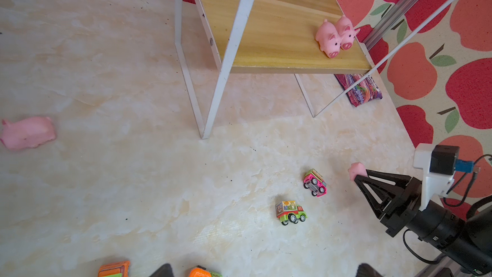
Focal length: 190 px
Moving the pig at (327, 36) over to the orange car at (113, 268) requires a horizontal shift in the frame to the left.
the on-screen vertical direction for getting the pig to the orange car is down
